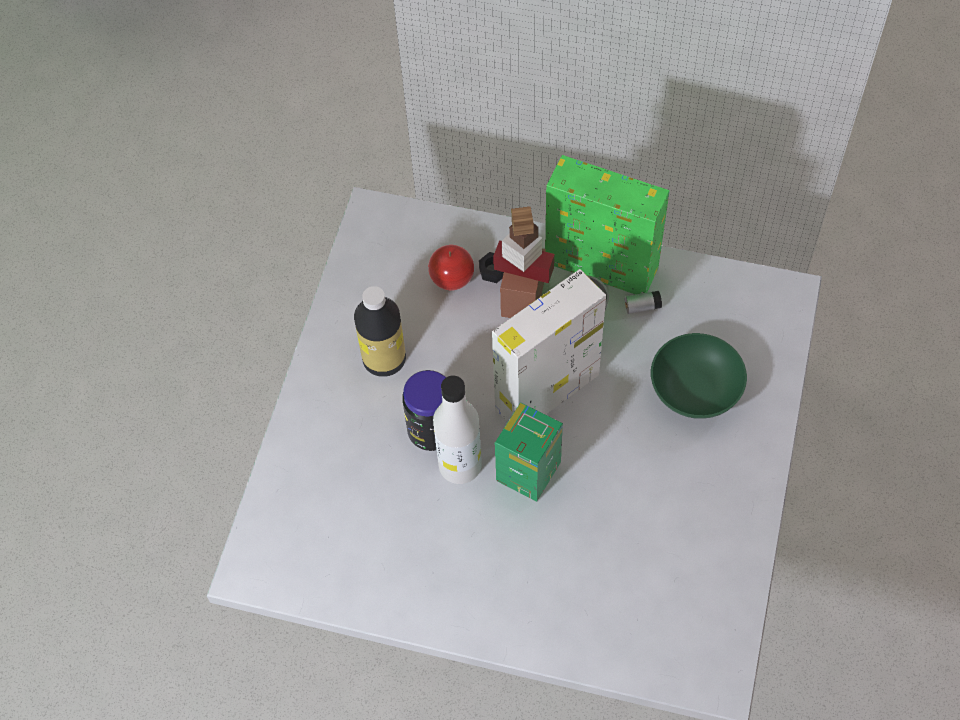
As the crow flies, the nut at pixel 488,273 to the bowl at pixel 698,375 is 1 ft.
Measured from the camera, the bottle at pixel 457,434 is 6 ft away.
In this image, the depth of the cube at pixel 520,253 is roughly 7 ft.
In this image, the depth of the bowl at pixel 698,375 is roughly 7 ft.
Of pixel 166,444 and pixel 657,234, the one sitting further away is pixel 166,444.
